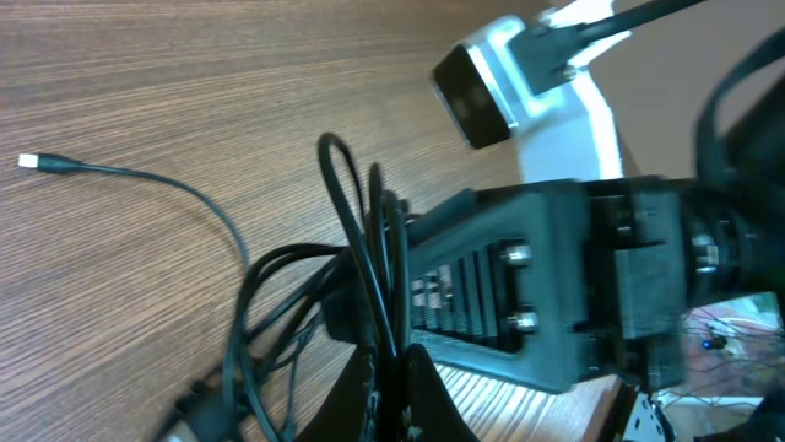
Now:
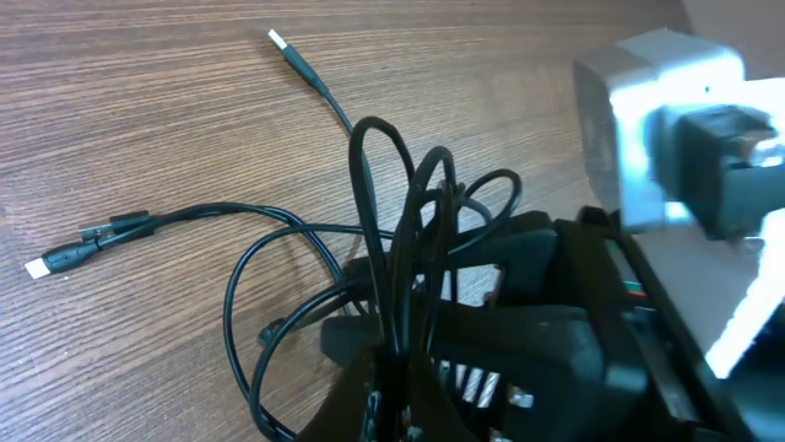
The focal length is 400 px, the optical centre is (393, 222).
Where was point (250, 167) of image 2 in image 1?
[152, 202]
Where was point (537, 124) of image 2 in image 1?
[432, 139]
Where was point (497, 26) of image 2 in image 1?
[387, 56]
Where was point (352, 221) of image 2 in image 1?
[257, 242]
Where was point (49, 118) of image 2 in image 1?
out of view
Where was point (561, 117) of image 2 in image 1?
[454, 130]
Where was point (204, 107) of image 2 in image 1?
[101, 152]
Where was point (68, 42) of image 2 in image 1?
out of view
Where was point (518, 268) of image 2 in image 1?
moved
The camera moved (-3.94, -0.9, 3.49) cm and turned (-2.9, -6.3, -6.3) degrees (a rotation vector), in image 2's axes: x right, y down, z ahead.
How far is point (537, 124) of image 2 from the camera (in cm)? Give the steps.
Same point in image 1: (432, 139)
Lens distortion: small
With the camera's turn undone = (432, 139) rotated by (2.9, 6.3, 6.3) degrees = (488, 123)
Disparity in x = 488 - 537 = -49 px
Pixels from centre = 488 - 393 = 95 px
Depth = (focal length * move right - pixels from centre * move ahead) / disparity = (400 * (-3.94) - 95 * 3.49) / (-49) = (-1576 - 331.55) / (-49) = -1907.55 / (-49) = 38.9 cm
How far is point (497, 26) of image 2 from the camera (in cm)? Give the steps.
Same point in image 1: (387, 56)
Lens distortion: small
With the camera's turn undone = (387, 56) rotated by (2.9, 6.3, 6.3) degrees = (451, 33)
Disparity in x = 451 - 497 = -46 px
Pixels from centre = 451 - 393 = 58 px
Depth = (focal length * move right - pixels from centre * move ahead) / disparity = (400 * (-3.94) - 58 * 3.49) / (-46) = (-1576 - 202.42) / (-46) = -1778.42 / (-46) = 38.7 cm
